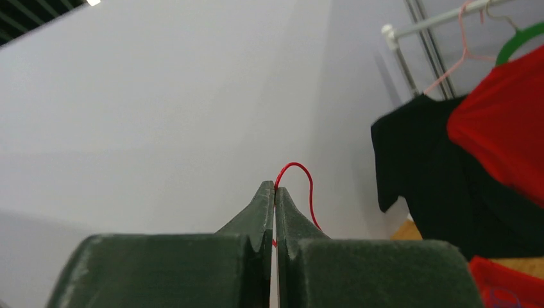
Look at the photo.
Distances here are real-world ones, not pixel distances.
1. I'd like to know the distance between the spot at pixel (58, 69) and the spot at pixel (105, 186). A rough figure will do.
24 cm or so.
2. distance from camera to the spot at pixel (58, 69)? A rough figure will do.
That's 51 cm.
3. Is the spot at pixel (447, 63) in front of the spot at pixel (18, 253), as seen from the camera?
no
4. Depth reading at the spot at pixel (405, 117)? A rough figure will do.
Close to 61 cm.
